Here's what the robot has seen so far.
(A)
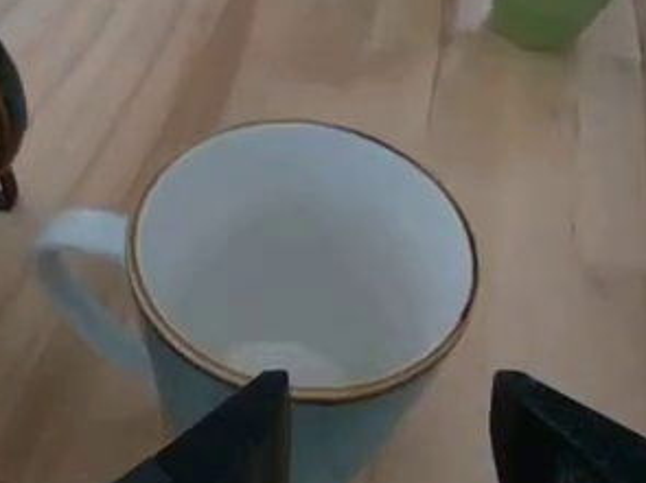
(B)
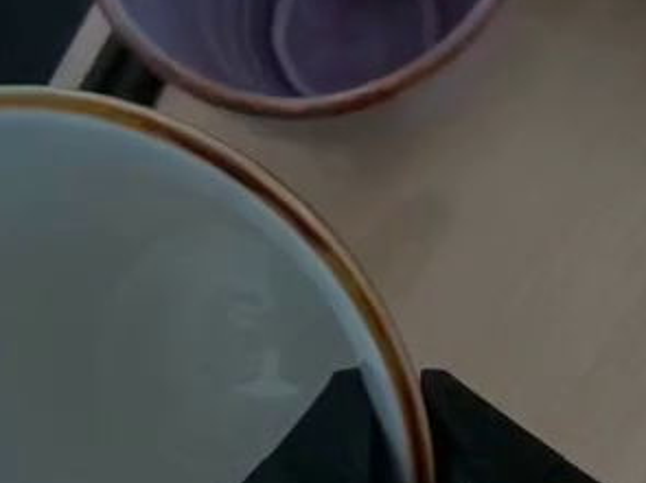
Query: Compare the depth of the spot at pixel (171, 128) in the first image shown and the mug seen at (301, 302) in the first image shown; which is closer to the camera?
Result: the mug seen at (301, 302) in the first image shown
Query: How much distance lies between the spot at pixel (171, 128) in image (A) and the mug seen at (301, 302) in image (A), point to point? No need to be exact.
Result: Best guess: 18 cm.
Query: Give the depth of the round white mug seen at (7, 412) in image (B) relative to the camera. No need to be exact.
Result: I'd estimate 12 cm.
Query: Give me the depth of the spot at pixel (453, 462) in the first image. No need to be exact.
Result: Roughly 28 cm from the viewpoint.
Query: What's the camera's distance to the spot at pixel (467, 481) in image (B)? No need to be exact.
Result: Depth: 7 cm.
